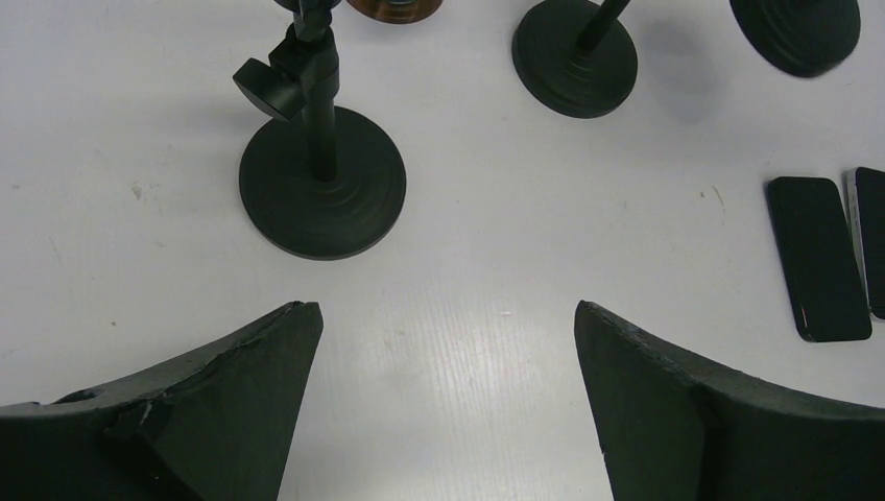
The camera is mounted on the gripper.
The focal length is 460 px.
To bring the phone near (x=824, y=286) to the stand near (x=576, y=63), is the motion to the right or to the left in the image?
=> Left.
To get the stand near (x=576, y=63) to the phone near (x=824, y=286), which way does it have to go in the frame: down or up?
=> Down.
